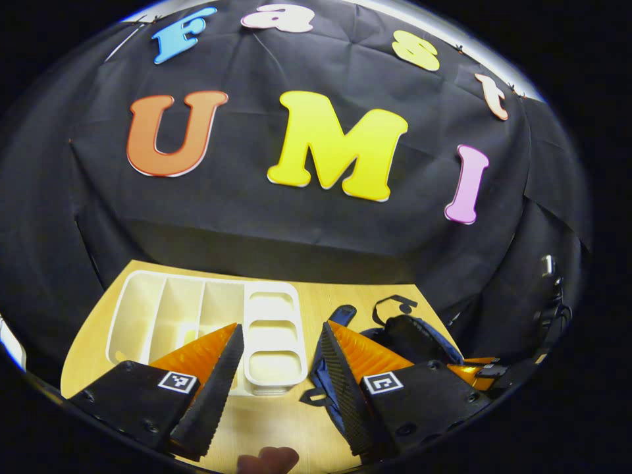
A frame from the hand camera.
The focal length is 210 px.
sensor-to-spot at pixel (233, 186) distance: 20.2in
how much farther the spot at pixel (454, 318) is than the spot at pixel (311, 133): 6.6in
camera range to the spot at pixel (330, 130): 18.6in
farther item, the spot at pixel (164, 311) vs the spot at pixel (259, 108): the spot at pixel (259, 108)
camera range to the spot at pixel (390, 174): 21.3in
